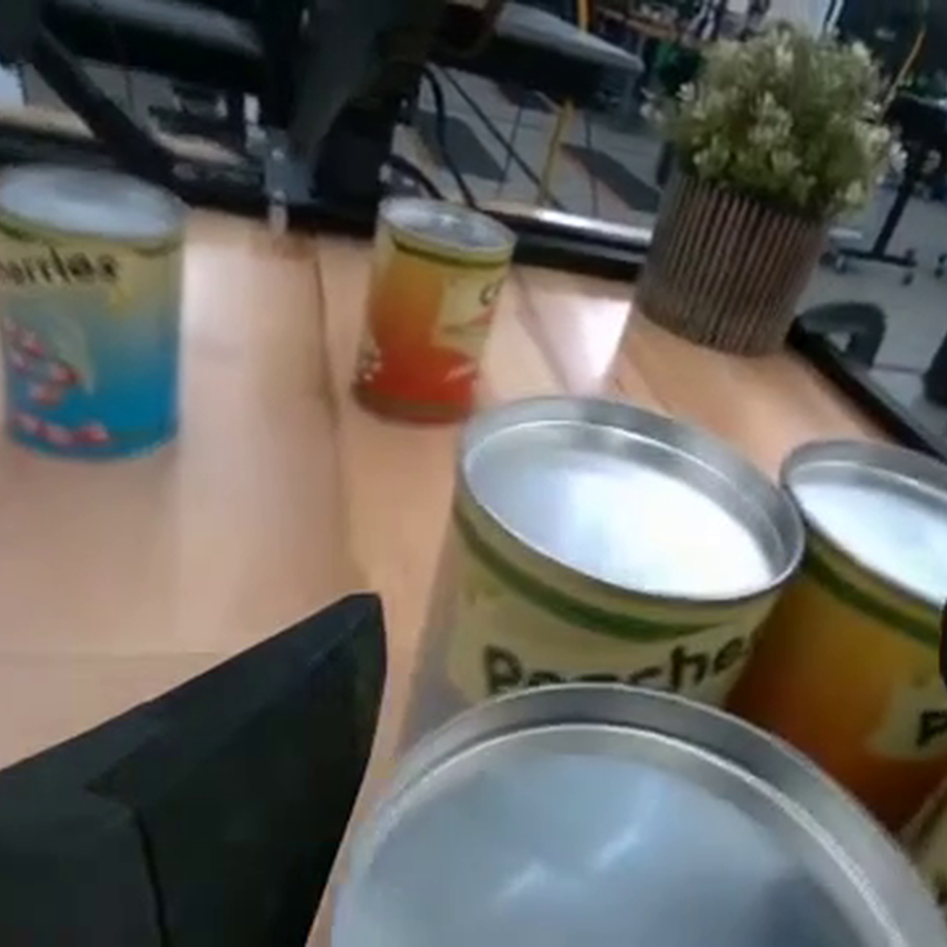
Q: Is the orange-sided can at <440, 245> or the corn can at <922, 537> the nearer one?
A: The corn can.
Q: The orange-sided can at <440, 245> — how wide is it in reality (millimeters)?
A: Roughly 60 mm.
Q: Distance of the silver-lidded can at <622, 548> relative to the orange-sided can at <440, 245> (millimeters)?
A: Roughly 283 mm.
